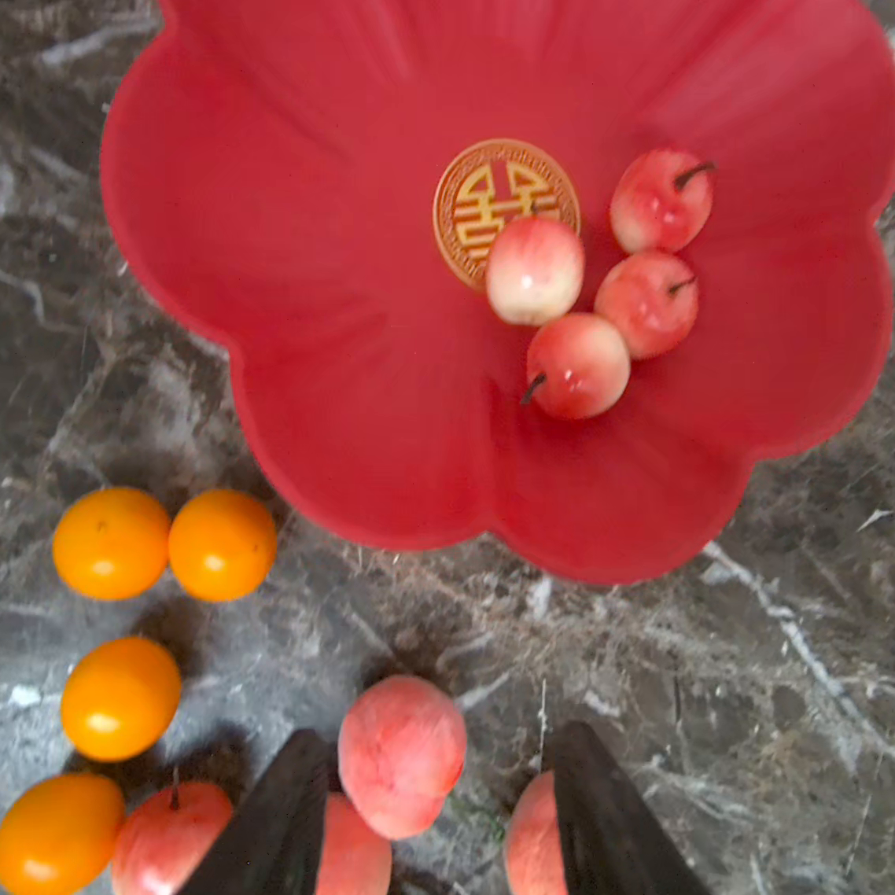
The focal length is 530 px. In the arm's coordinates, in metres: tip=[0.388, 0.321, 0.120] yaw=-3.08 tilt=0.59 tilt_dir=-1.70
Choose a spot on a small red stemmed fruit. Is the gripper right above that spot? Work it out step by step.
Small red stemmed fruit: pixel (576, 354)
Where the gripper would land: (406, 633)
Gap right in the image ≈ 0.054 m
Gap up in the image ≈ 0.092 m
Image right, in the arm's axes = (cos(yaw), sin(yaw)) = (cos(-3.08), sin(-3.08)) = (-0.998, -0.062)
Image up, in the arm's axes = (-sin(yaw), cos(yaw)) = (0.062, -0.998)
Move = gap right × image right + gap up × image up = 0.054 × (-0.998, -0.062) + 0.092 × (0.062, -0.998) = (-0.048, -0.095) m
New position = tip + move = (0.388, 0.321) + (-0.048, -0.095) = (0.340, 0.226) m
Distance to move = √((-0.048)² + (-0.095)²) = 0.106 m
Lined up (within 0.02 m)? 0.106 ≥ 0.02, so no
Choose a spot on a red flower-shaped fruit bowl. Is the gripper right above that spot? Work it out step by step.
Red flower-shaped fruit bowl: pixel (292, 193)
Where the gripper would land: (406, 633)
Gap right in the image ≈ -0.044 m
Gap up in the image ≈ 0.146 m
Image right, in the arm's axes = (cos(yaw), sin(yaw)) = (cos(-3.08), sin(-3.08)) = (-0.998, -0.062)
Image up, in the arm's axes = (-sin(yaw), cos(yaw)) = (0.062, -0.998)
Move = gap right × image right + gap up × image up = -0.044 × (-0.998, -0.062) + 0.146 × (0.062, -0.998) = (0.053, -0.143) m
New position = tip + move = (0.388, 0.321) + (0.053, -0.143) = (0.441, 0.178) m
Distance to move = √(0.053² + (-0.143)²) = 0.153 m
Lined up (within 0.02 m)? 0.153 ≥ 0.02, so no
